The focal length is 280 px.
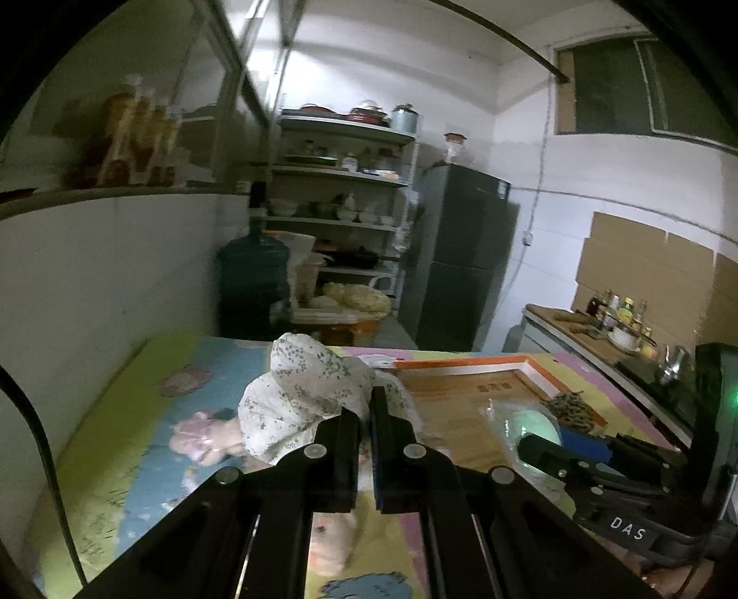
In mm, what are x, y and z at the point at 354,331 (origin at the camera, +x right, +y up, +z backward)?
(-48, -37, -1079)

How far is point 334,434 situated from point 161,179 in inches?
22.84

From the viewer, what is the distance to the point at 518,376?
1.556 ft

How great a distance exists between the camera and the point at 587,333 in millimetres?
991

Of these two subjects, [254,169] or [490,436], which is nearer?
[490,436]

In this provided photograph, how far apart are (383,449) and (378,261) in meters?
2.145

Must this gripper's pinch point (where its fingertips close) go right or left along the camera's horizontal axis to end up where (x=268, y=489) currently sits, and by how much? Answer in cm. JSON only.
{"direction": "left", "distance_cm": 2.6}

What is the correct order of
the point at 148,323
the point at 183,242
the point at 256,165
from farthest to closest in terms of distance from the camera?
the point at 256,165 → the point at 183,242 → the point at 148,323

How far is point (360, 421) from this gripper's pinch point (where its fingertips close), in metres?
0.031

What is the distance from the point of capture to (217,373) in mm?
366

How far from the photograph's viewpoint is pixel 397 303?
2.484 m

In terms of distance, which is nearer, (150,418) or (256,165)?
(150,418)

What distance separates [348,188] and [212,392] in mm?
2011

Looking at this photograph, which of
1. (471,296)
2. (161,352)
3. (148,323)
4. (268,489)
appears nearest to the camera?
(268,489)

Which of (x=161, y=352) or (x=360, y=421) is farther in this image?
(x=161, y=352)

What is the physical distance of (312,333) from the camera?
1.049m

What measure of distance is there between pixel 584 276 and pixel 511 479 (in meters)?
1.863

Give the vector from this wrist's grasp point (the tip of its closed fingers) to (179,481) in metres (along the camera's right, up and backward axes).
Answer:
(-0.180, -0.118, -0.065)

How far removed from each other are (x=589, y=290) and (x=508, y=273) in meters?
0.839

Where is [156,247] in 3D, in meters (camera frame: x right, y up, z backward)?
(-0.416, 0.147, -0.434)

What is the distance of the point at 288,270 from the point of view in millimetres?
1320

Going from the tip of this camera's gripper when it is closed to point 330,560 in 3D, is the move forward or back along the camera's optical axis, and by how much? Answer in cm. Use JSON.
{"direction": "forward", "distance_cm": 2.1}

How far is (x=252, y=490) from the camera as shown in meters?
0.064

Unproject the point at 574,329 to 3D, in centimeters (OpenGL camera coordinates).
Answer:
(89.8, -3.3, -98.5)

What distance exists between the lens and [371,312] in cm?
134.7

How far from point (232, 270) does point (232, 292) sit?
0.082m

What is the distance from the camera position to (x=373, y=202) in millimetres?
2083
